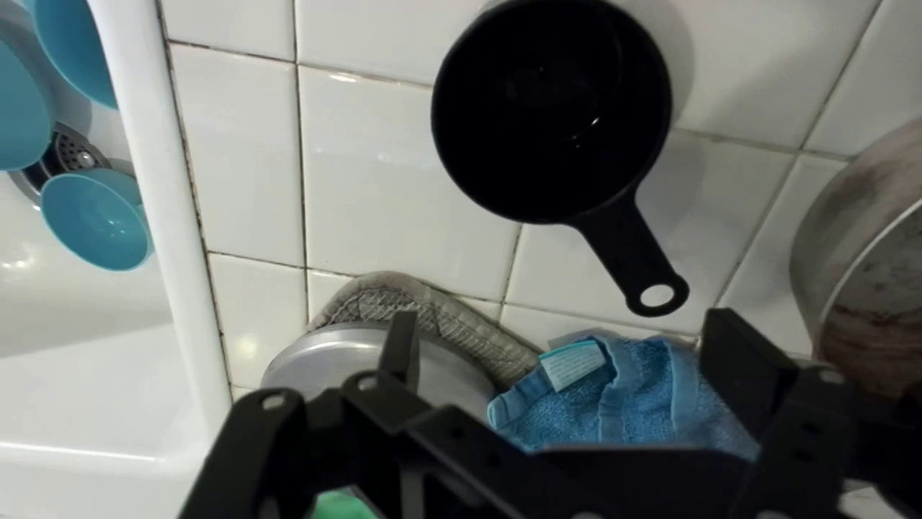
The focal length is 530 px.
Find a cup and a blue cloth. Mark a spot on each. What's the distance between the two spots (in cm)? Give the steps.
Cup: pixel (91, 197), depth: about 48.4 cm
Blue cloth: pixel (642, 402), depth: about 29.3 cm
Gap in the image plane: about 46.1 cm
Depth gap = 48.4 - 29.3 = 19.1 cm
Total distance = sqrt(gap in the image plane^2 + depth gap^2) = sqrt(46.1^2 + 19.1^2) = 49.9 cm
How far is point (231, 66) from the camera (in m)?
0.230
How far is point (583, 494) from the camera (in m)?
0.075
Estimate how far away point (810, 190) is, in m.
0.238
